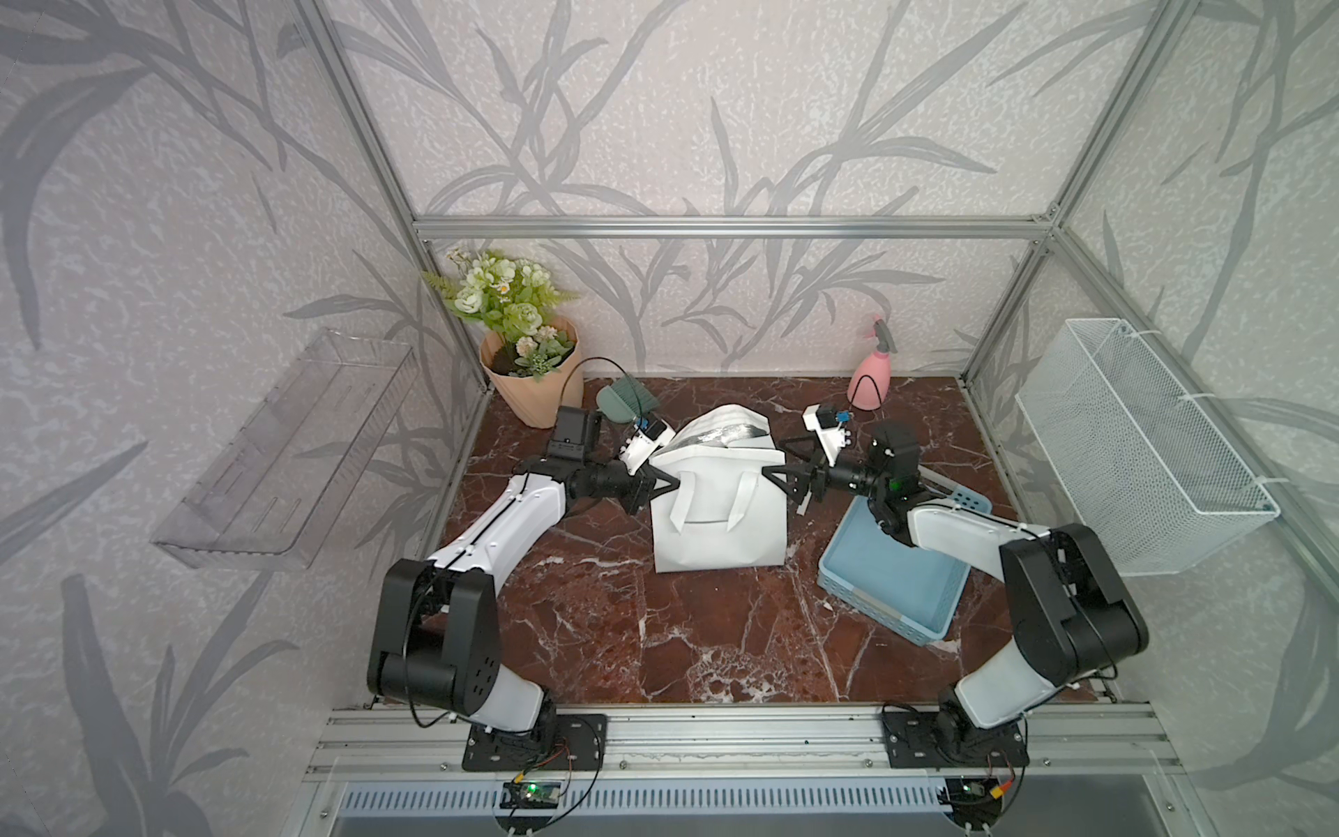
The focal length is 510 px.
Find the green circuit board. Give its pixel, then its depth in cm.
(515, 794), 71.4 cm
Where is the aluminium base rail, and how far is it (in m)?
(671, 765), 0.741 m
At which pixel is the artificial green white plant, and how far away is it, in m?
(530, 345), 1.012 m
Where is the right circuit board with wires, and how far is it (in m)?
(980, 798), 0.726 m
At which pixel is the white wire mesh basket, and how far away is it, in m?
(1137, 460), 0.649 m
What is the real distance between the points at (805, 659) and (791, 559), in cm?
17.3
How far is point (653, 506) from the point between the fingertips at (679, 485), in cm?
5.4
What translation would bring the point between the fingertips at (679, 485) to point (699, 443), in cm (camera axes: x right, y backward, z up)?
3.2, -0.1, 6.7
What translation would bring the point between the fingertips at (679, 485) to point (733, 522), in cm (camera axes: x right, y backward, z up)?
8.7, 0.8, -5.9
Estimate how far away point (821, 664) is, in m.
0.823
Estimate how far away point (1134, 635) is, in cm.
46.8
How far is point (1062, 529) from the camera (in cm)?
51.2
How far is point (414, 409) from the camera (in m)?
1.005
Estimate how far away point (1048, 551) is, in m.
0.519
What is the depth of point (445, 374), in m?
1.127
